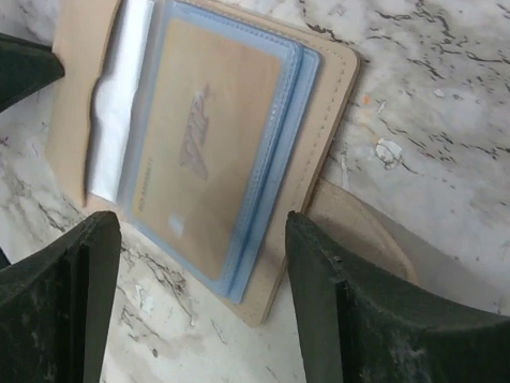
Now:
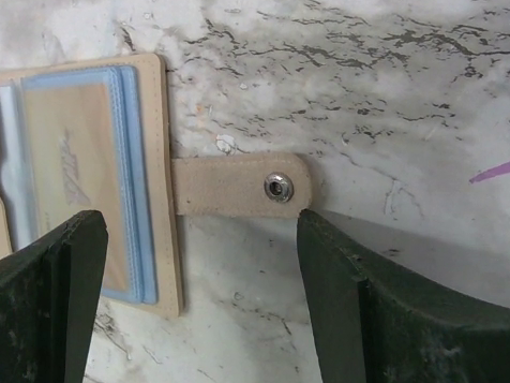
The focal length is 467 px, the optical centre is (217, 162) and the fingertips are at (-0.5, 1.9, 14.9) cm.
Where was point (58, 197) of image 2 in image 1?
[170, 152]
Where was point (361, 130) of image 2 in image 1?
out of view
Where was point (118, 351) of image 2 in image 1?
[181, 312]
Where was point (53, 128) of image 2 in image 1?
[191, 75]
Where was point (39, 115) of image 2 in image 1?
[178, 52]
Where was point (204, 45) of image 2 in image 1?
[401, 25]
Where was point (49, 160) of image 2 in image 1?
[174, 108]
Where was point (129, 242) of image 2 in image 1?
[235, 238]
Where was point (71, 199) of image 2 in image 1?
[185, 160]
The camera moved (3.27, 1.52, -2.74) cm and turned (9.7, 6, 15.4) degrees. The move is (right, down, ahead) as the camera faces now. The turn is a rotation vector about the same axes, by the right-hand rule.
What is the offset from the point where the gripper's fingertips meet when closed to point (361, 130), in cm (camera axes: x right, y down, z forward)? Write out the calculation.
In image 1: out of view, so can't triangulate
Estimated depth ≈ 13.8 cm
Right of the camera = (x - centre x) · depth / focal length = (361 - 217) · 13.8 / 467 = 4.3 cm
Down from the camera = (y - centre y) · depth / focal length = (130 - 162) · 13.8 / 467 = -0.9 cm
From the fingertips = (right, down, depth) - fingertips = (4.3, -0.9, 13.8) - (-0.5, 1.9, 14.9) = (4.8, -2.8, -1.1) cm
Between the fingers? no
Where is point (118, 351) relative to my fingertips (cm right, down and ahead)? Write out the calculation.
In image 1: (181, 312)
Lens distortion: small
Corrected for the turn = (181, 312) rotated by (-9.7, -6, -15.4) degrees = (183, 418)
Parallax in y = 418 - 351 = 67 px
Pixels from centre = 418 - 162 = 256 px
Depth = (focal length · move down - pixels from centre · move ahead) / parallax = (467 · 1.52 - 256 · (-2.74)) / 67 = (709.84 - (-701.44)) / 67 = 1411.28 / 67 = 21.1 cm
Right of the camera = (x - centre x) · depth / focal length = (118 - 217) · 21.1 / 467 = -4.5 cm
Down from the camera = (y - centre y) · depth / focal length = (351 - 162) · 21.1 / 467 = 8.5 cm
From the fingertips = (right, down, depth) - fingertips = (-4.5, 8.5, 21.1) - (-0.5, 1.9, 14.9) = (-4.0, 6.6, 6.2) cm
Between the fingers? no
